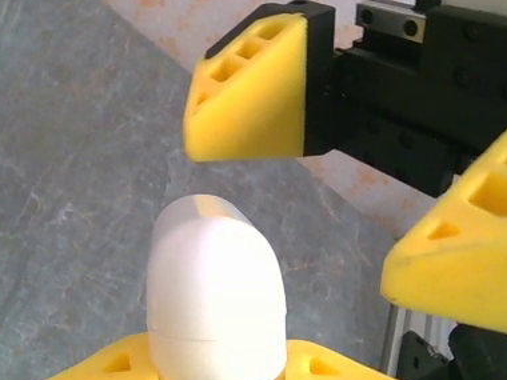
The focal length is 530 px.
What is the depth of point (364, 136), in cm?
21.1
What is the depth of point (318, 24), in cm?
18.8
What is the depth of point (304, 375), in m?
0.08
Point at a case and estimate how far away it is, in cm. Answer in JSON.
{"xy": [215, 315], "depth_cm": 7.2}
